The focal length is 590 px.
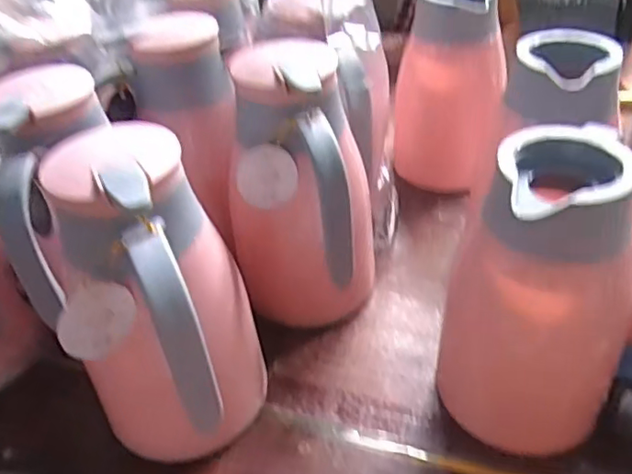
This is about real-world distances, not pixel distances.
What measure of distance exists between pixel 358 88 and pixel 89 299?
0.32 m

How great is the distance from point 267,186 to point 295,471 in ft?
0.76

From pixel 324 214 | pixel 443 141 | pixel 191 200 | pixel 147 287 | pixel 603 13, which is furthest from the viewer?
pixel 603 13

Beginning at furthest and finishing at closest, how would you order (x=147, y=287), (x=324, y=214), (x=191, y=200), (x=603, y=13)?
(x=603, y=13) → (x=324, y=214) → (x=191, y=200) → (x=147, y=287)

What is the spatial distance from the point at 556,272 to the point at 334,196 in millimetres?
166

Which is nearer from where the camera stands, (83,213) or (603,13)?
(83,213)

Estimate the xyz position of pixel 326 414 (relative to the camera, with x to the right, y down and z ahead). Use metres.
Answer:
(0.009, 0.153, 0.507)

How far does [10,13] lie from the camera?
0.55 metres

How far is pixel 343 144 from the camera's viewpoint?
0.51 m

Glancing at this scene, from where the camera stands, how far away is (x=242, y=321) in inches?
18.29

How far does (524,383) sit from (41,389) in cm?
41.4

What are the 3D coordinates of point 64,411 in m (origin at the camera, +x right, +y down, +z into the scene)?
(-0.220, 0.153, 0.515)

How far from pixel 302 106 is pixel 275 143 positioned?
0.04m

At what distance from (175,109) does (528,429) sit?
0.42m

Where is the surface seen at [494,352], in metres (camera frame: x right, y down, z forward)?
(0.135, 0.087, 0.446)

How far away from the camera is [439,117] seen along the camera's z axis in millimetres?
716

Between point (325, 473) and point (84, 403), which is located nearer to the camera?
point (325, 473)

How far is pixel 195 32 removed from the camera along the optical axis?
0.56 metres

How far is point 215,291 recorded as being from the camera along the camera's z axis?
0.41 m

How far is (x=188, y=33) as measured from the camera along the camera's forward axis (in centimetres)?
55.9

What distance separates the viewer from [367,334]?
567mm

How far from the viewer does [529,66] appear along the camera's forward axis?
1.658 ft
